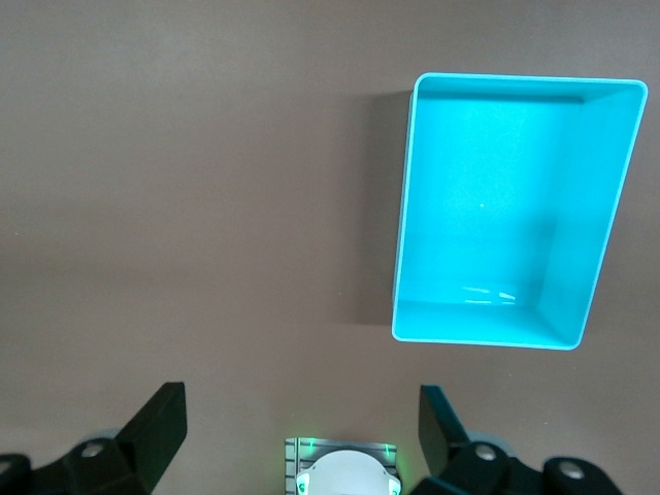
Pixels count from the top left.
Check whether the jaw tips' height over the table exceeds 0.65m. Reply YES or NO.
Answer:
NO
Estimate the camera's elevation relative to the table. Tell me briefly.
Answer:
The camera is 0.557m above the table.
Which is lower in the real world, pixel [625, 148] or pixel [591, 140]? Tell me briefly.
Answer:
The one that's lower is pixel [591, 140].
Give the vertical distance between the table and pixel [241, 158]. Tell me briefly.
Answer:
Relative to the table, the height of pixel [241, 158] is 0.000m.
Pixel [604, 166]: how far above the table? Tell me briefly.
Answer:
Pixel [604, 166] is 0.080m above the table.
